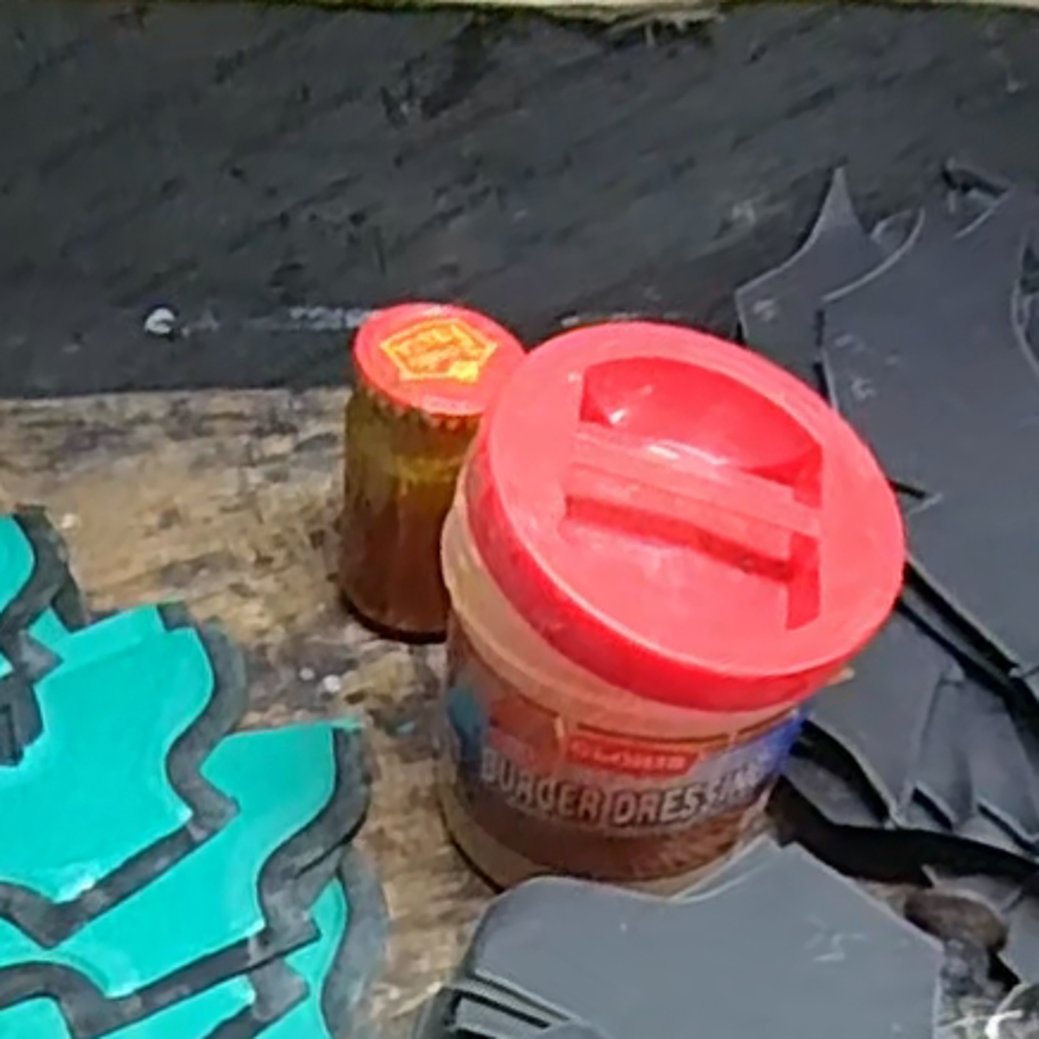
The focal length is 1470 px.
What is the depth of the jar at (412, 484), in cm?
53.8
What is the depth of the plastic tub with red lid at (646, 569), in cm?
44.5
